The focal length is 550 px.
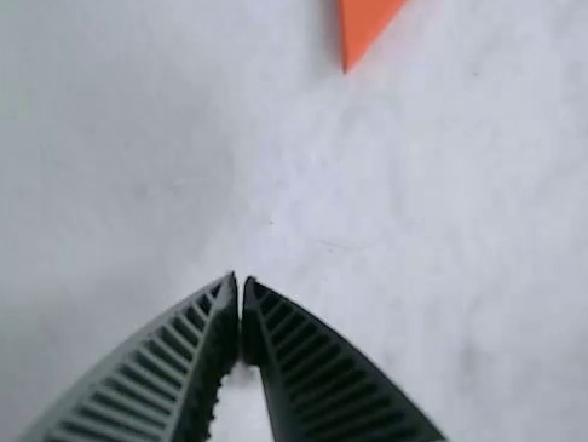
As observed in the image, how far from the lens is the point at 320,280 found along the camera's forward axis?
0.499 feet

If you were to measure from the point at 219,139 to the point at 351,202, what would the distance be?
0.132 ft

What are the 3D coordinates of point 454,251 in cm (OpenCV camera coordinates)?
(4.3, 0.8, 15.0)

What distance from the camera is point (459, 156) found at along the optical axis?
0.486ft

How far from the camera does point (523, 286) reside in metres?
0.151

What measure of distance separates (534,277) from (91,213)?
123 millimetres

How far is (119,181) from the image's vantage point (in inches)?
5.97

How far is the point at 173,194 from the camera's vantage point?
0.497 feet

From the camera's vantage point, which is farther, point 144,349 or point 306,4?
point 306,4

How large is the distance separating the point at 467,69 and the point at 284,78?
4.8cm

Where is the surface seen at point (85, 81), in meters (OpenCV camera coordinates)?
(-0.058, -0.039, 0.149)

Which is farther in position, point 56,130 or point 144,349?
point 56,130

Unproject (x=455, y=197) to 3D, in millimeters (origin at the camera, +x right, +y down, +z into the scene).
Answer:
(43, -6, 149)

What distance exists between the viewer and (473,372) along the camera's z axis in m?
0.153

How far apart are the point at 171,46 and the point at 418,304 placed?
0.098 metres

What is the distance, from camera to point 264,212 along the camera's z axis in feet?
0.495

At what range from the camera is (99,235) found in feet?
0.502

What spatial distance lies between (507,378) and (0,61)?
16.5 cm

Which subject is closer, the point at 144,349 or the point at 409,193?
the point at 144,349

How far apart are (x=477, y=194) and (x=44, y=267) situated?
0.122 meters

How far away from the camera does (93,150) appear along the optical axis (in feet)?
0.495
